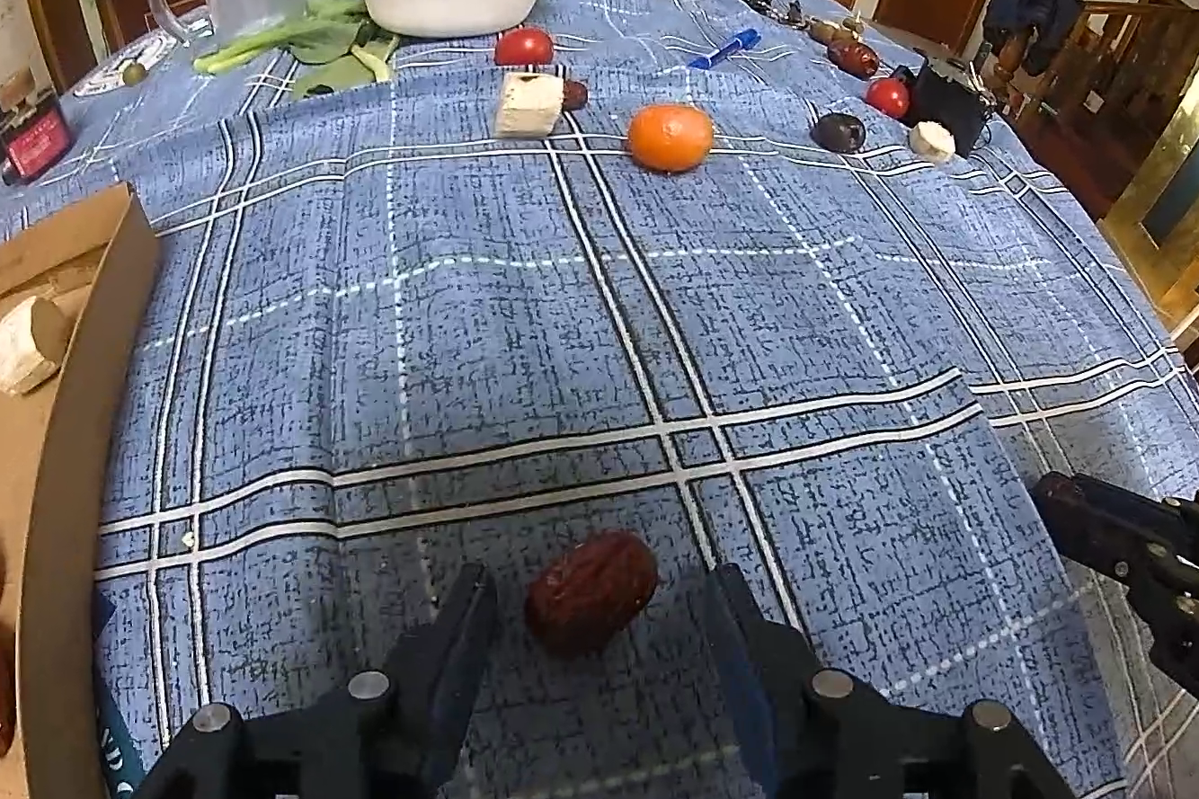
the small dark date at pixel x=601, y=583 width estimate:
2 cm
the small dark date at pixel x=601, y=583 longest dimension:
3 cm
